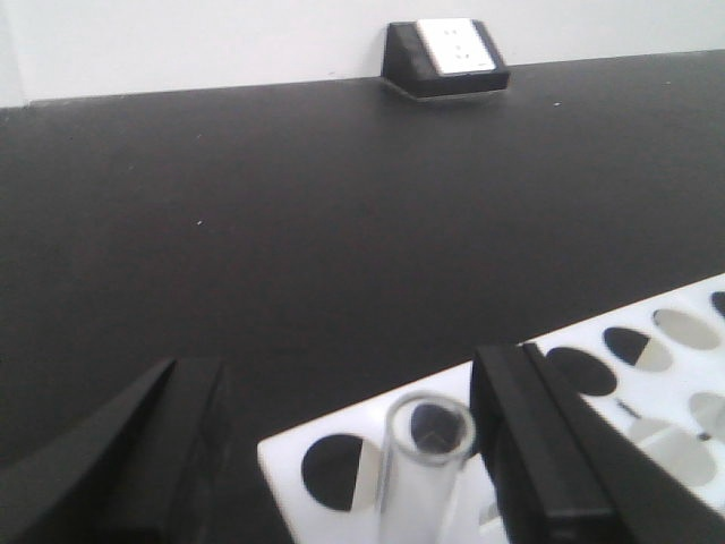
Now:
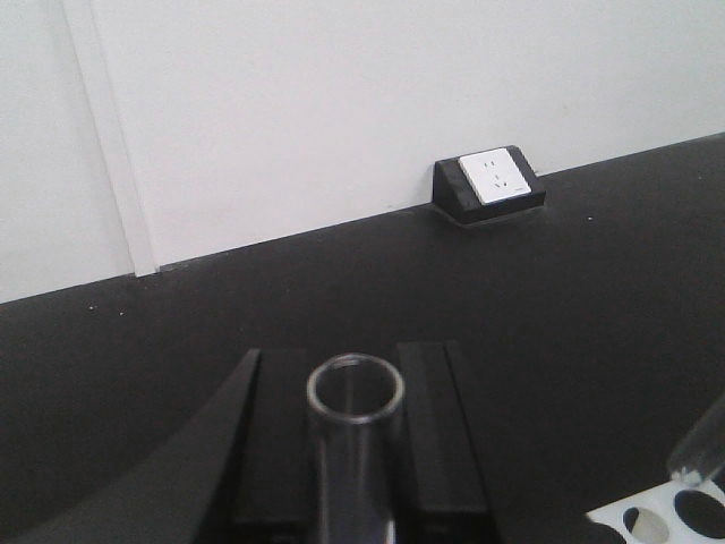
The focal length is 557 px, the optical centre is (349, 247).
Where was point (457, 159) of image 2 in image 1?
[414, 22]
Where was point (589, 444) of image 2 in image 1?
[566, 305]
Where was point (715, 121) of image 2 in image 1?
[681, 37]
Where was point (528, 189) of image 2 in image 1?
[492, 66]
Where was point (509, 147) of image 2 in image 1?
[473, 20]
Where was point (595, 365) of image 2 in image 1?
[569, 230]
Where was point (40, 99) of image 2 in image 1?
out of view
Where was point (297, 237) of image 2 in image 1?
[216, 91]
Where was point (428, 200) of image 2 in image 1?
[378, 72]
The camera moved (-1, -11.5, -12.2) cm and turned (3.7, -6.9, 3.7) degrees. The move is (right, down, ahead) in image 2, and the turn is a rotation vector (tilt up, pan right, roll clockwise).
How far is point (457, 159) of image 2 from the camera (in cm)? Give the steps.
In image 1: (414, 22)
Lens distortion: small
Corrected for the turn = (414, 22) rotated by (-3.7, 6.9, -3.7) degrees = (467, 53)
Parallax in y = 53 − 159 = -106 px
Pixels from centre = 53 − 247 = -194 px
Depth = (focal length × move down − pixels from centre × move ahead) / parallax = (557 × (-11.5) − (-194) × (-12.2)) / (-106) = (-6405.5 − 2366.8) / (-106) = -8772.3 / (-106) = 82.8 cm
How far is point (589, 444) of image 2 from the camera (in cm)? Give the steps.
In image 1: (566, 305)
Lens distortion: small
Corrected for the turn = (566, 305) rotated by (-3.7, 6.9, -3.7) degrees = (655, 329)
Parallax in y = 329 − 444 = -115 px
Pixels from centre = 329 − 247 = 82 px
Depth = (focal length × move down − pixels from centre × move ahead) / parallax = (557 × (-11.5) − 82 × (-12.2)) / (-115) = (-6405.5 − (-1000.4)) / (-115) = -5405.1 / (-115) = 47.0 cm
